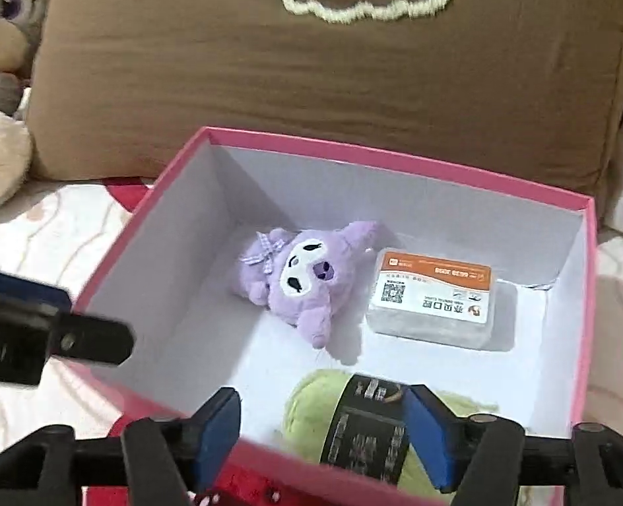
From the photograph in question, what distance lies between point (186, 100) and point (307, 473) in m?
0.330

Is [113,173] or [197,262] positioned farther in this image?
[113,173]

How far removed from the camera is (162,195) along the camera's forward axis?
0.338 m

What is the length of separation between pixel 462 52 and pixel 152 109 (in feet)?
0.913

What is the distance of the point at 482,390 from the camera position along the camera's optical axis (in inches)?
12.50

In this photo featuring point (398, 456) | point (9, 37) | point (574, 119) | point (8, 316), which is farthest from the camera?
point (9, 37)

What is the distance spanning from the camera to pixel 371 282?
14.87 inches

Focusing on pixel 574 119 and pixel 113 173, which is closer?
pixel 574 119

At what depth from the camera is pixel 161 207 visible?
33.7 centimetres

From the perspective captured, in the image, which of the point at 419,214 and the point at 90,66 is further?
the point at 90,66

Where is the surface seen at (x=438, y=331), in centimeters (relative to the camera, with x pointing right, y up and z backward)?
(8.8, -5.4, -33.2)

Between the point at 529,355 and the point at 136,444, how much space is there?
12.29 inches

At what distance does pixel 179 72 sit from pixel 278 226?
0.165 meters

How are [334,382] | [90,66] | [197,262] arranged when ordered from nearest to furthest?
[334,382], [197,262], [90,66]

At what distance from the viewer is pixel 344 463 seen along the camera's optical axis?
0.771 feet

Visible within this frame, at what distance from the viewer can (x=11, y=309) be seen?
0.435 feet

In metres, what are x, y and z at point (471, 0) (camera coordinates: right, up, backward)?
(0.105, 0.170, -0.286)

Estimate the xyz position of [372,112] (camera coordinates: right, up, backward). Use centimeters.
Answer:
(4.5, 10.5, -35.7)

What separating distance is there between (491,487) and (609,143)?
0.345 metres

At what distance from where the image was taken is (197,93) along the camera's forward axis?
0.407 m

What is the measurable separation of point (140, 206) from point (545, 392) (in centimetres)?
29.2

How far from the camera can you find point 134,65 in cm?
42.0

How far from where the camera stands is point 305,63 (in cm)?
36.0
